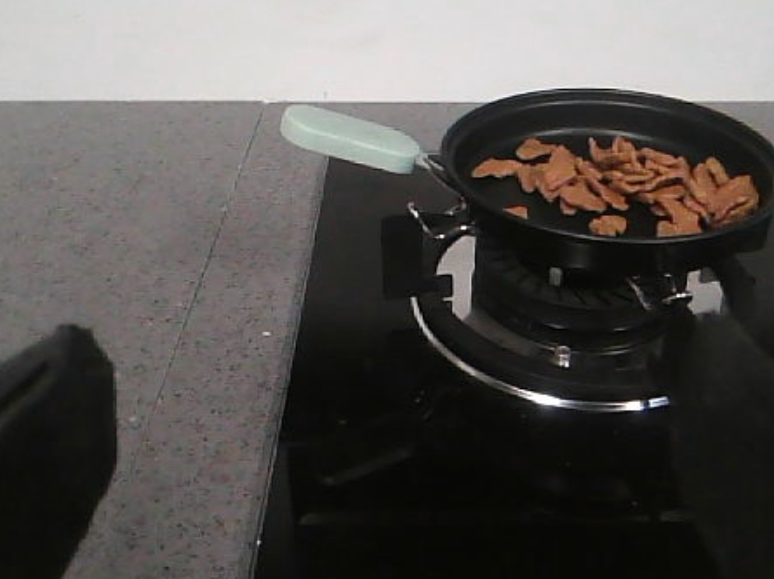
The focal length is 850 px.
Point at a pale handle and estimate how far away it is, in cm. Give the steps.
Location: (317, 129)
Edge pixels: (281, 119), (419, 158)
Apparent span = sqrt((419 - 281)^2 + (158 - 119)^2) = 143 px
Actual span ≈ 6.4 cm
Distance from the camera = focal length * actual span / apparent span = 850 * 6.4 / 143 = 38.0 cm
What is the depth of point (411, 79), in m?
0.69
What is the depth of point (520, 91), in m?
0.70
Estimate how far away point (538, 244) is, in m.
0.36
